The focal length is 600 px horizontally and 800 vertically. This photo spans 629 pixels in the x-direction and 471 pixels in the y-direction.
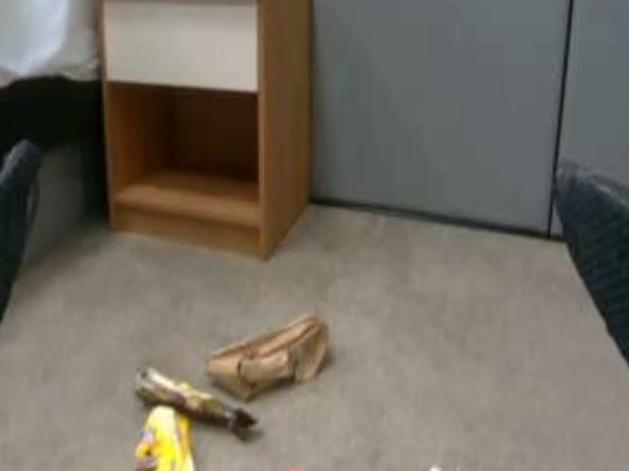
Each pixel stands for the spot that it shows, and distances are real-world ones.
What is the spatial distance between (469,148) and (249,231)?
1.667ft

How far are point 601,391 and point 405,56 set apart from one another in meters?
0.67

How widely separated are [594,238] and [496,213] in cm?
133.1

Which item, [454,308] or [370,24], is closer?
[454,308]

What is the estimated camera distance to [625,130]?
127.7 cm

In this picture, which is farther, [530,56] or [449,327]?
[530,56]

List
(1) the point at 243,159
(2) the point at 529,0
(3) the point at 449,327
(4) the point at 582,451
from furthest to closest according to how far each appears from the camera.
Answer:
(1) the point at 243,159 > (2) the point at 529,0 > (3) the point at 449,327 > (4) the point at 582,451

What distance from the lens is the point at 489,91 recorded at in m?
1.33

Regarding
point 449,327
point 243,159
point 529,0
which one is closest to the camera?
point 449,327

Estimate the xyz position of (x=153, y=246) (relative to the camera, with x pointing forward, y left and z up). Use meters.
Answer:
(1.297, 0.351, -0.018)

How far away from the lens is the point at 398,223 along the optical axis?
141.8cm

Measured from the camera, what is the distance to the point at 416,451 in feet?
2.66

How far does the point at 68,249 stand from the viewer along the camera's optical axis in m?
1.26

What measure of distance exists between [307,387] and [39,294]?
0.55 meters

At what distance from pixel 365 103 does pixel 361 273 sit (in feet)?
1.13

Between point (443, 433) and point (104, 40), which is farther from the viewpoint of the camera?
point (104, 40)

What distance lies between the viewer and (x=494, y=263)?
1.28 meters

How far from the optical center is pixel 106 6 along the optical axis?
1.18m

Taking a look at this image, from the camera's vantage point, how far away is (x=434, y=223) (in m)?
1.43

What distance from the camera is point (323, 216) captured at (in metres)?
1.45

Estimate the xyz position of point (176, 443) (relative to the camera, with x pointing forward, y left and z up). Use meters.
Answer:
(0.757, 0.173, -0.195)

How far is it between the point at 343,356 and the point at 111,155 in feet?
2.07

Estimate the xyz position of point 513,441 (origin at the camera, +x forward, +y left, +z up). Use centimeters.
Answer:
(83.8, -25.8, -20.3)
